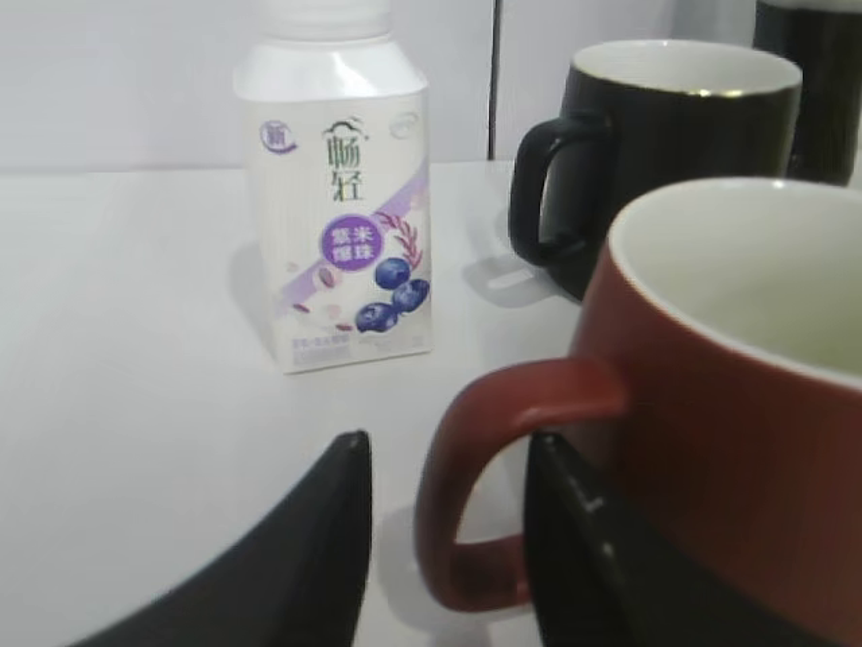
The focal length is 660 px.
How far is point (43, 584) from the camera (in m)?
0.158
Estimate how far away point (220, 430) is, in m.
0.202
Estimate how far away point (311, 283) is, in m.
0.207
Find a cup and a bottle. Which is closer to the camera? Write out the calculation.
Cup: pixel (660, 113), depth: about 21.7 cm
Bottle: pixel (330, 93), depth: about 18.1 cm
Comparison: 18.1 < 21.7
Closer to the camera: bottle
